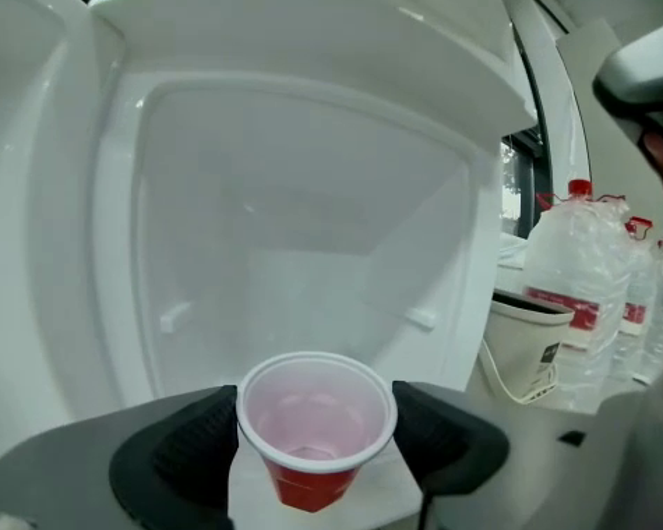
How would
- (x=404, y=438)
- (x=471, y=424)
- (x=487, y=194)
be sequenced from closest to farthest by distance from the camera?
(x=471, y=424), (x=404, y=438), (x=487, y=194)

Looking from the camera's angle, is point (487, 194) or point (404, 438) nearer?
point (404, 438)

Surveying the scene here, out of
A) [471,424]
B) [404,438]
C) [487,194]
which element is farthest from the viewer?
[487,194]

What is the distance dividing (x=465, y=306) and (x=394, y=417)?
120 millimetres

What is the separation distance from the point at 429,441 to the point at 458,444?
0.016 metres

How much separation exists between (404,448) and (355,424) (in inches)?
1.15

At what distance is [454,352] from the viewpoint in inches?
6.66

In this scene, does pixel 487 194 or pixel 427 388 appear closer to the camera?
pixel 427 388

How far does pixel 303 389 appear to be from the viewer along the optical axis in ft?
0.347

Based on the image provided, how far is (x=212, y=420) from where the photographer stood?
0.232ft

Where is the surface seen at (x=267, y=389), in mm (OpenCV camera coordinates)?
(-34, 67, 98)

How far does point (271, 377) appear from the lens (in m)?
0.100

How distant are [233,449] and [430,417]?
0.102 m

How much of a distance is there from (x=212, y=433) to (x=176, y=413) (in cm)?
2.2

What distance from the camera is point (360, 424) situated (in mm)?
97

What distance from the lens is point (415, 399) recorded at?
0.085 meters

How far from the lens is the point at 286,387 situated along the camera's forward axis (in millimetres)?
103

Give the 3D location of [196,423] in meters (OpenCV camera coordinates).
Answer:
(-0.054, 0.064, 0.061)

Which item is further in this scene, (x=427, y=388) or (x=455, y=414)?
(x=427, y=388)

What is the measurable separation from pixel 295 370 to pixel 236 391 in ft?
0.109

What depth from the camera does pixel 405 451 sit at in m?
0.083

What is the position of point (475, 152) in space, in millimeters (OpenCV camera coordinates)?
(119, -94, 148)

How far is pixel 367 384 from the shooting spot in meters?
0.102
